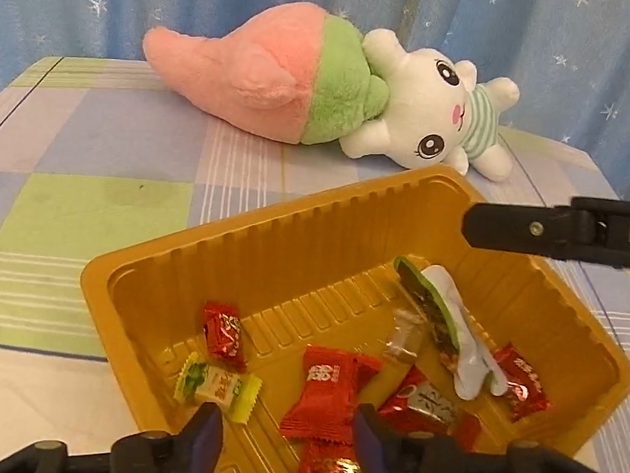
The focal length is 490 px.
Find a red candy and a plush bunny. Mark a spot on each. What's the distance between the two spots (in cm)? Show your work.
Red candy: at (221, 316), depth ≈ 27.9 cm
Plush bunny: at (437, 117), depth ≈ 41.3 cm
Gap across the image ≈ 25.0 cm
Depth gap = 41.3 − 27.9 = 13.4 cm
Total distance = √(gap across the image² + depth gap²) = √(25.0² + 13.4²) = 28.4 cm
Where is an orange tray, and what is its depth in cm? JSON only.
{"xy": [307, 273], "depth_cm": 31.9}
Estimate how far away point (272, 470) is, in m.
0.250
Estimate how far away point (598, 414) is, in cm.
23.1
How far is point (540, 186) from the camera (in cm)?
50.2
